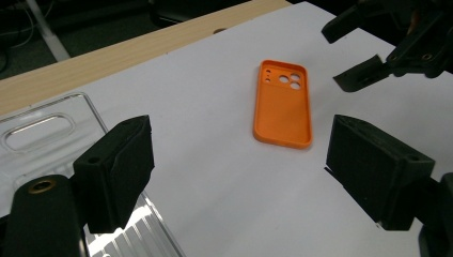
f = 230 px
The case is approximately 8.1 cm in width.
